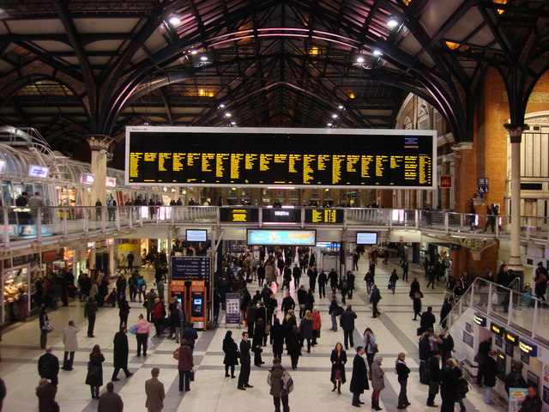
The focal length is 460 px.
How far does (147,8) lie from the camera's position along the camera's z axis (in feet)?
65.1

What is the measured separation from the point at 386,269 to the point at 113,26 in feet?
78.9

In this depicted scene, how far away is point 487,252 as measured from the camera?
77.3ft

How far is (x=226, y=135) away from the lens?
18266 millimetres

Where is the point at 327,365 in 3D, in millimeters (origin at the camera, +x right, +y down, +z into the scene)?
(1438, 4336, 12578)

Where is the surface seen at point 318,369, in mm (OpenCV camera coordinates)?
(1173, 4340, 12258)

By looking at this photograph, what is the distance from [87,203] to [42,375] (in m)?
19.4

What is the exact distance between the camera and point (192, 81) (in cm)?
3691

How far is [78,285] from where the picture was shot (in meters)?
22.7

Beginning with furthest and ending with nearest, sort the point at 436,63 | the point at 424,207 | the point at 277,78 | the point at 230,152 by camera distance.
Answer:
the point at 277,78, the point at 424,207, the point at 436,63, the point at 230,152

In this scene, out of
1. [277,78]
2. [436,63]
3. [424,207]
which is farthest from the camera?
[277,78]

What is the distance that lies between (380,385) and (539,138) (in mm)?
18762

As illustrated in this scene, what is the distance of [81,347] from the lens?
1377cm

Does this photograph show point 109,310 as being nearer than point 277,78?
Yes

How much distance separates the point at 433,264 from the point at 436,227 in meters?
9.14

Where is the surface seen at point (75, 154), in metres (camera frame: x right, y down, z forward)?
(-21.67, -5.57, 50.38)

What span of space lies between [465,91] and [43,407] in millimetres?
23528

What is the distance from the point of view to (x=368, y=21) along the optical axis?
2281 centimetres

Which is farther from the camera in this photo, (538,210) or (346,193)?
(346,193)

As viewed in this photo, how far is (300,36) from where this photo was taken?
28.0 m

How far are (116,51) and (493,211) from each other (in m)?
20.3

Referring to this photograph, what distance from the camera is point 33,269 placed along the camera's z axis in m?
19.7

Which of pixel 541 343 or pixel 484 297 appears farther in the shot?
pixel 484 297
